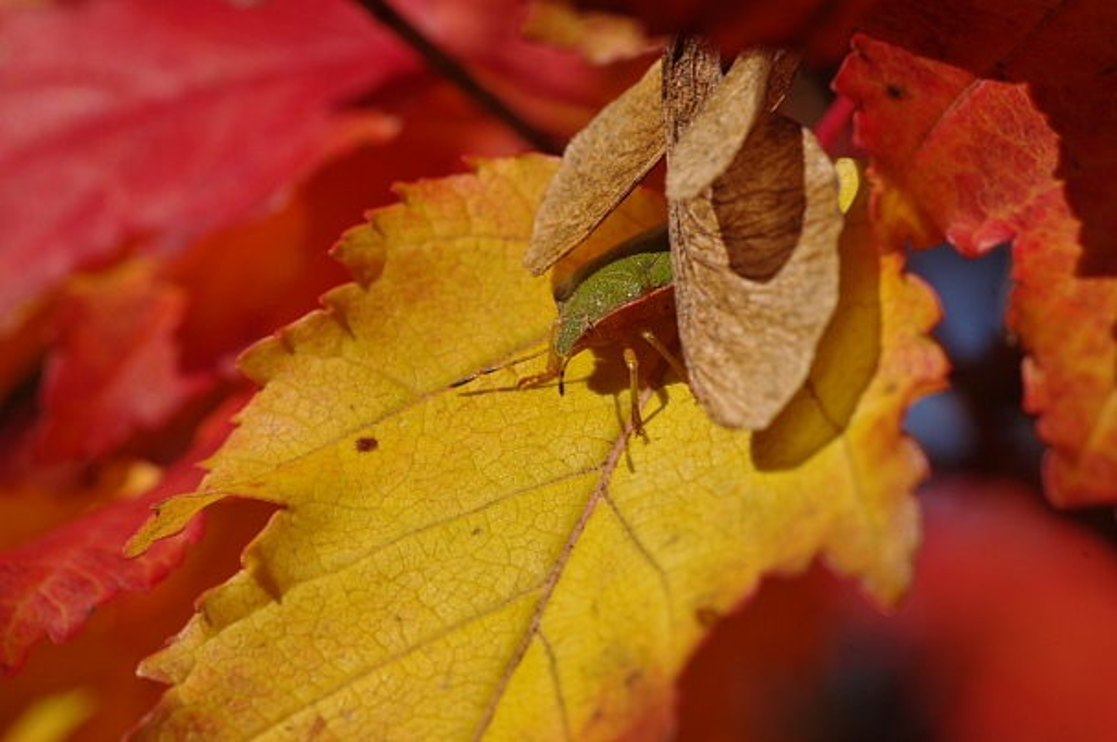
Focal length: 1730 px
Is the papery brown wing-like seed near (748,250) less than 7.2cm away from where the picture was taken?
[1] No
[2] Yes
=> 1
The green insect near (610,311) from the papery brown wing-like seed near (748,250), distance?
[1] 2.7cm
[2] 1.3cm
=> 2
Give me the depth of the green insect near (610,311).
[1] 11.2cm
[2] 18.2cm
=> 1
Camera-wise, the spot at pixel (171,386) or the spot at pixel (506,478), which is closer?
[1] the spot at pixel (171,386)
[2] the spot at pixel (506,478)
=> 2
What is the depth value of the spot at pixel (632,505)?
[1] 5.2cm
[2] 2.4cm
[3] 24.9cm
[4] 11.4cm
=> 4
